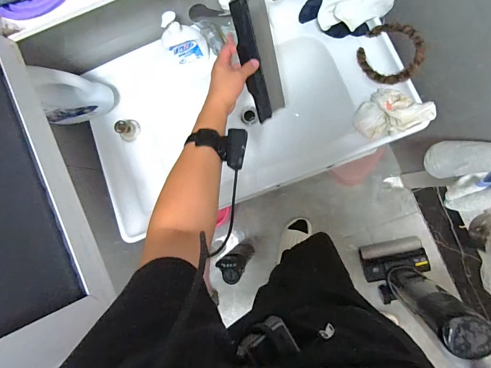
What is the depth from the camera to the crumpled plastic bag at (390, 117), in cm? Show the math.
Opposite edges: (355, 127), (432, 101)
Real size parallel to the image plane ≈ 19.2 cm
Apparent size = √((432 − 355)² + (127 − 101)²) = 81 px
Focal length ≈ 300 px
Distance = focal length × real size ÷ apparent size = 300 × 19.2 ÷ 81 = 71.1 cm
